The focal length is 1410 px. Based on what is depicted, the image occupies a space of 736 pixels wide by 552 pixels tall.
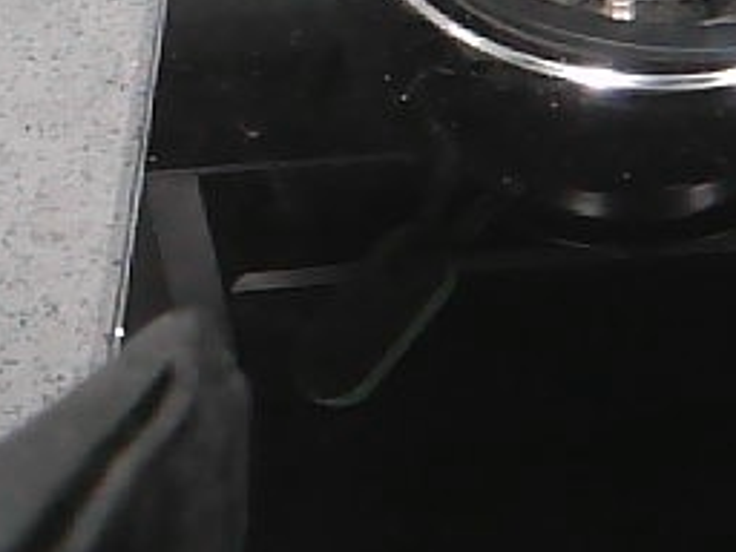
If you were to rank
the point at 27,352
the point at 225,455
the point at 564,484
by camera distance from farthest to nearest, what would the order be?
the point at 27,352 → the point at 564,484 → the point at 225,455

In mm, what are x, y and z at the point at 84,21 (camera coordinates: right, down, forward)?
(-83, -76, 428)

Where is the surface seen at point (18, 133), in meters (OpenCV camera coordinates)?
(-0.094, -0.039, 0.399)

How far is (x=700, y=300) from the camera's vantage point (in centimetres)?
33.7

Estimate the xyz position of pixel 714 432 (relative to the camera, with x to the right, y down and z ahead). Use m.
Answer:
(0.077, 0.035, 0.315)

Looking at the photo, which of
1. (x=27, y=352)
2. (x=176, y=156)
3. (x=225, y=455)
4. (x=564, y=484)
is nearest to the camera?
(x=225, y=455)

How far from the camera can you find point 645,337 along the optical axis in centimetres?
33.2

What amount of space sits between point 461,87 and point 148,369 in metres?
0.294

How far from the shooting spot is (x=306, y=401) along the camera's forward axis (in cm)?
33.1

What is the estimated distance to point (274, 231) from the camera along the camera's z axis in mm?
364

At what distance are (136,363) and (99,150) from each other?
0.295 meters

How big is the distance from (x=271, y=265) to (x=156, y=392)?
10.01 inches

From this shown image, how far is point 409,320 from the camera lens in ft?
1.123

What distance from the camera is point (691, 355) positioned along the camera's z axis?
32.8 centimetres

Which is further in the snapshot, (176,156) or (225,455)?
(176,156)

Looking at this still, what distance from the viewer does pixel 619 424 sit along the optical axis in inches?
12.53

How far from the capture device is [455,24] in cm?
40.0

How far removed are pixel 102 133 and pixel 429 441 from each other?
0.137 metres

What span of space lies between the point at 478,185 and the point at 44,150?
11.8cm

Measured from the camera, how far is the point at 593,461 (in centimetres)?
31.3

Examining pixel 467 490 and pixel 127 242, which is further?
pixel 127 242

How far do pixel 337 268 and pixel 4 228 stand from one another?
0.287ft

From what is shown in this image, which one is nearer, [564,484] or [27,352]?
[564,484]
